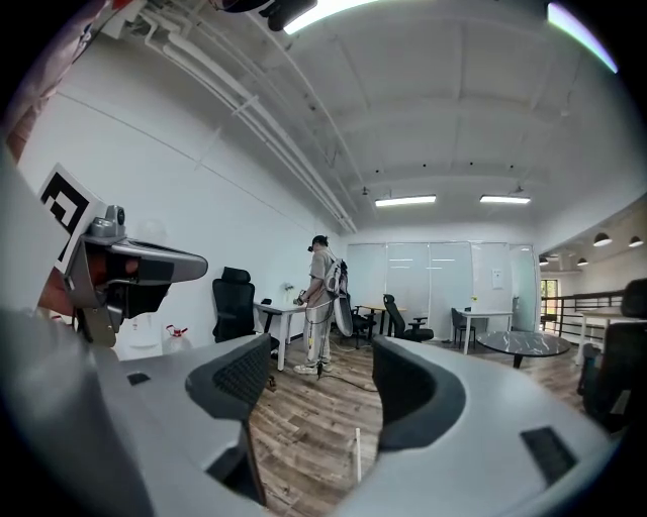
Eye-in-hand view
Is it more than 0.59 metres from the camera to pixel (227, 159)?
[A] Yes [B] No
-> A
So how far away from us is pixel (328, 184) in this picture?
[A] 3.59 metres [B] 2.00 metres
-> A
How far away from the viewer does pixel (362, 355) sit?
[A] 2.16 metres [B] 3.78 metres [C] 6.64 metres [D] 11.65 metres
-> A
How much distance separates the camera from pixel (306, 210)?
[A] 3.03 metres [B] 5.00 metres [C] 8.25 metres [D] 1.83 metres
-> A
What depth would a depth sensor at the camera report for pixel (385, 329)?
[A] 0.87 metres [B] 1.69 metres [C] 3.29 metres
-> C
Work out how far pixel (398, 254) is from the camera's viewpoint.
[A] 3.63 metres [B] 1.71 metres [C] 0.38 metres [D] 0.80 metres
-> A
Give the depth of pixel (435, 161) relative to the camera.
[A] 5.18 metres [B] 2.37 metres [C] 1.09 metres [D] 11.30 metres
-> B
